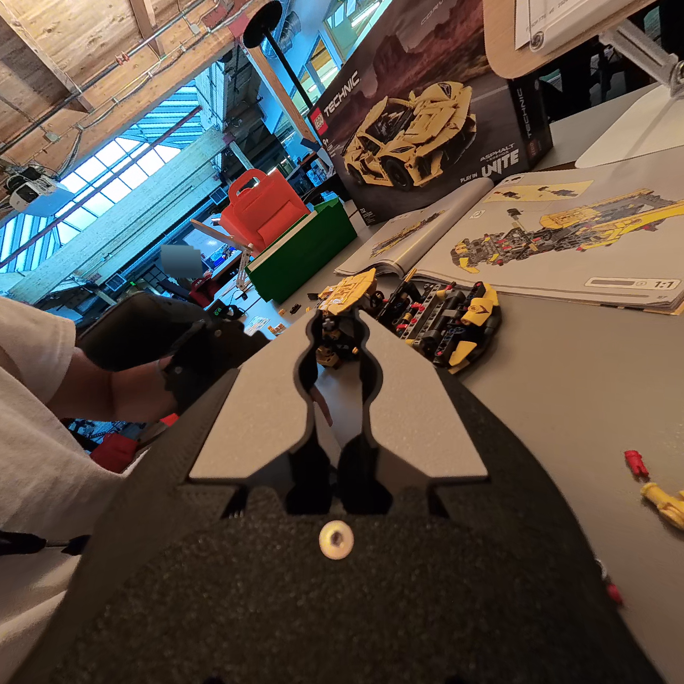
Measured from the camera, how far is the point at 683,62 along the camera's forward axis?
11.38 inches

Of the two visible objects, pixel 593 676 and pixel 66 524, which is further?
pixel 66 524

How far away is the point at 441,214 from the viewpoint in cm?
40.7

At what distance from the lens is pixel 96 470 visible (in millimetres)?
279

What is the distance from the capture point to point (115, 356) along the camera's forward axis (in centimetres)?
14.6

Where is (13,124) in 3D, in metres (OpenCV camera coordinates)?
(-3.984, -2.638, 3.475)

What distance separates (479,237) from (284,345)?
313mm

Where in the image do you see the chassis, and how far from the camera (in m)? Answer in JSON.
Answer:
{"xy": [444, 329], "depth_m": 0.239}

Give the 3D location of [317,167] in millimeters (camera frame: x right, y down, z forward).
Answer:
(-368, -2594, 4260)

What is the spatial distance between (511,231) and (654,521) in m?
0.28

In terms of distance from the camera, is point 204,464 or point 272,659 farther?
point 204,464

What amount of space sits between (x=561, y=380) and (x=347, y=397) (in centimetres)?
17.5

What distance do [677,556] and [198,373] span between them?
0.27m

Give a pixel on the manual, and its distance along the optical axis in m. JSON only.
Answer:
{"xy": [537, 240], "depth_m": 0.279}

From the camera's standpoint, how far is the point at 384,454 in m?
0.07

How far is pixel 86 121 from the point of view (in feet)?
12.66

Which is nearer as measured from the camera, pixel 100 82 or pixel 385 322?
pixel 385 322

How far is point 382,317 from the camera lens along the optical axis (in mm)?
282

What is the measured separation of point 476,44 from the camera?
0.34 meters
